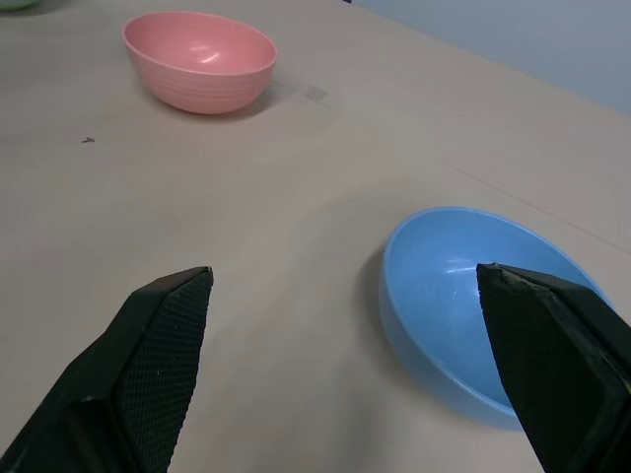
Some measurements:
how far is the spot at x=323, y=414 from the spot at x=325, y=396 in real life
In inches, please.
0.4

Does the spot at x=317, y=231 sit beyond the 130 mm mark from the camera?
yes

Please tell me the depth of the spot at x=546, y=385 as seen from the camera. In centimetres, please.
7.0

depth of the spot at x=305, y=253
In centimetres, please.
26.4

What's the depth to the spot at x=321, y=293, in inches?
9.6

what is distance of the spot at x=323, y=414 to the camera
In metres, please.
0.194

